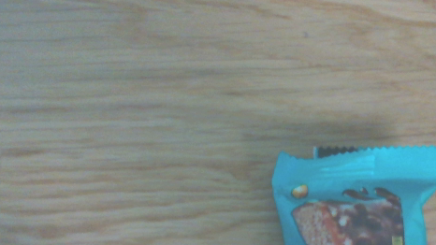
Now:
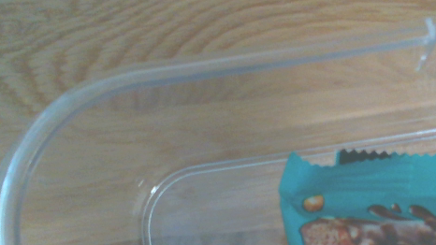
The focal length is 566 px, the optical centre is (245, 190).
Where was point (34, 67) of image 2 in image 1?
out of view
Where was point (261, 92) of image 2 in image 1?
out of view
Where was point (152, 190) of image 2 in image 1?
out of view
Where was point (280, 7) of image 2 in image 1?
out of view
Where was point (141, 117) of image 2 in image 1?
out of view
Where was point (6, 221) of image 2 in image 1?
out of view
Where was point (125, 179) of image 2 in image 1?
out of view
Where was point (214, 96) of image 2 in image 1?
out of view
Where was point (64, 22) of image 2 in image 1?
out of view
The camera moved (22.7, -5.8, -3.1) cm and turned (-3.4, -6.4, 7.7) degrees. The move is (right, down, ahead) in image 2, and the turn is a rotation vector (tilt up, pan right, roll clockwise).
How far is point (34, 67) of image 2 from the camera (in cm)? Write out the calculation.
Same point in image 1: out of view, so can't triangulate
Depth by eye ~ 21.9 cm
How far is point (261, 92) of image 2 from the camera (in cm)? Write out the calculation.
Same point in image 1: out of view, so can't triangulate
Depth by eye ~ 21.2 cm
